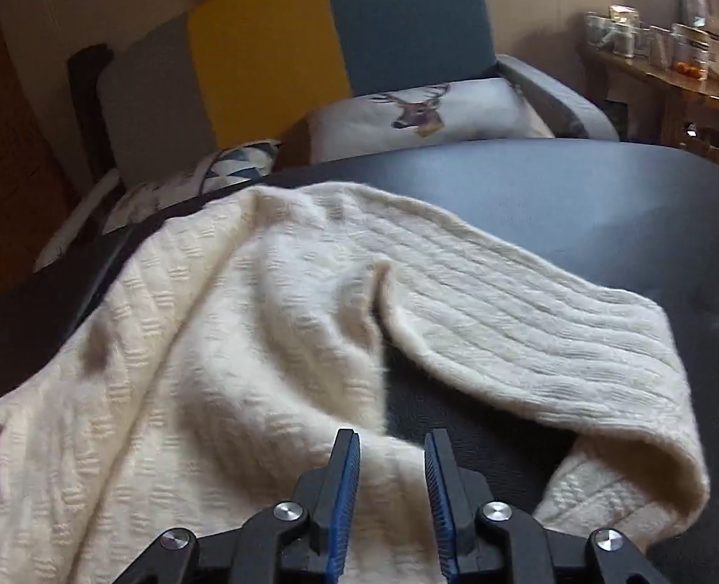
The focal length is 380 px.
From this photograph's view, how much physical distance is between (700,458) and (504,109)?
74.8 cm

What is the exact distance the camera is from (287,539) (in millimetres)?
67

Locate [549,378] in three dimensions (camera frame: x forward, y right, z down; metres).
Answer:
(0.172, 0.098, 0.043)

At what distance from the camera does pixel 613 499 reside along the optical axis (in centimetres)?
11.2

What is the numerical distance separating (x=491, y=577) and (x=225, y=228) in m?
0.334

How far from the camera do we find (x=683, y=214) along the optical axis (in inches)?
10.80

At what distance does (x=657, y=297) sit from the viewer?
0.217 m

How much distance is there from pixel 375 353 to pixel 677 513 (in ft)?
0.587

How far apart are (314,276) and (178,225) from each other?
0.521 feet

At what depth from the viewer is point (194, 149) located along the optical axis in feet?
3.101

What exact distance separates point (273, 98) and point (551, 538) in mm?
1017

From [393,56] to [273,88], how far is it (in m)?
0.308

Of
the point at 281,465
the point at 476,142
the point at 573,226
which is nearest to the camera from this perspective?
the point at 281,465

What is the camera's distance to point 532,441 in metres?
0.164

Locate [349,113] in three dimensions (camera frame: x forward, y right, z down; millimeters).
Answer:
(759, -28, -393)

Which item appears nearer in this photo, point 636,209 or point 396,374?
point 396,374

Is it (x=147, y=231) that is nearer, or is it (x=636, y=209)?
(x=636, y=209)

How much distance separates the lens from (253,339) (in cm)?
25.0

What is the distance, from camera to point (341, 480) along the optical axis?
0.089m

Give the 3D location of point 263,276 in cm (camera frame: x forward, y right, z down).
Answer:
(29.4, -7.7, -1.4)

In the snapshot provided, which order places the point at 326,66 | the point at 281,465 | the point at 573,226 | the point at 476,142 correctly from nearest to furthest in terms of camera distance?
the point at 281,465 < the point at 573,226 < the point at 476,142 < the point at 326,66

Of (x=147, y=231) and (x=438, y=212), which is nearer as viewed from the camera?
(x=438, y=212)

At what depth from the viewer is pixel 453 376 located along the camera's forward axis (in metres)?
0.195
